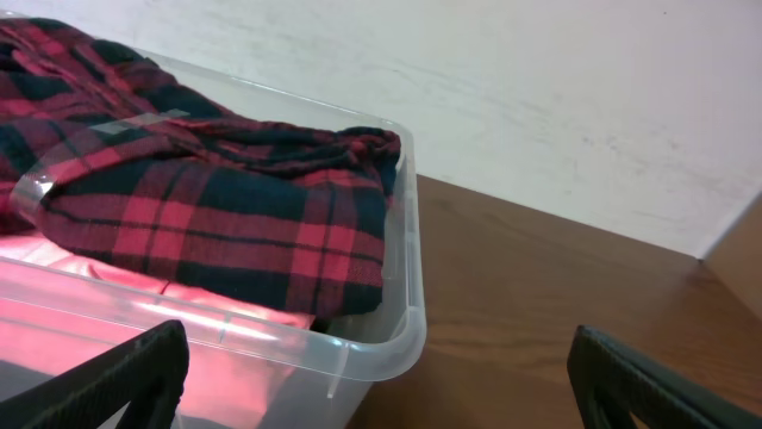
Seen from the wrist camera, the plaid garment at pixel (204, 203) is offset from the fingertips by 3 inches left.
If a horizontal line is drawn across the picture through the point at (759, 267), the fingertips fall below it.
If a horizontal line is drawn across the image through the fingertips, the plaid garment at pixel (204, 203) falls above it.
